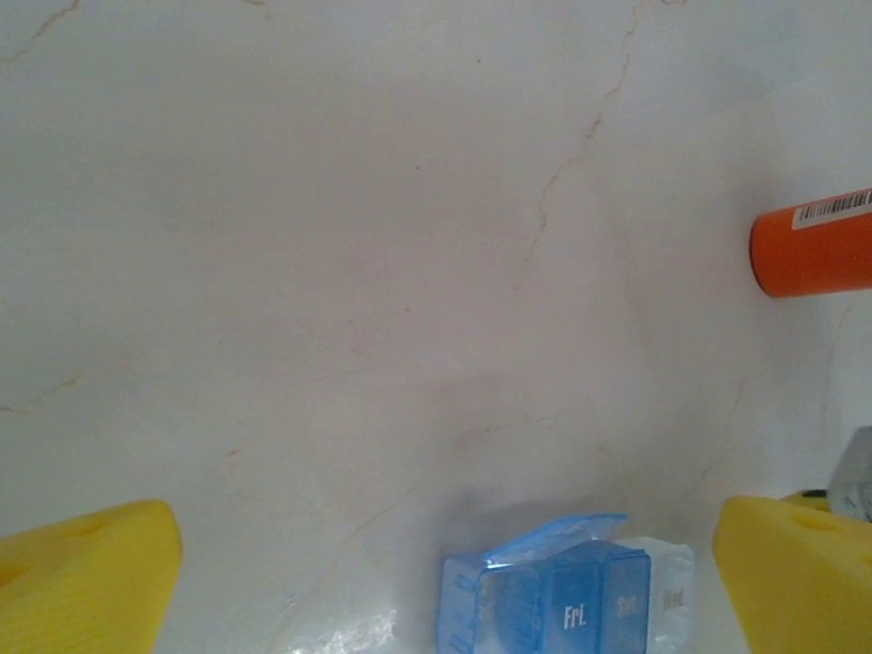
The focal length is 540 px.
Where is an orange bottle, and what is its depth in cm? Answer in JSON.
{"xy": [810, 248], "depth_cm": 28.4}
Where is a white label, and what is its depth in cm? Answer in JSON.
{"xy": [852, 205], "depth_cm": 27.3}
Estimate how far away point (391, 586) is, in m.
0.167
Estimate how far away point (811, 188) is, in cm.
36.3
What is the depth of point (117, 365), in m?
0.131
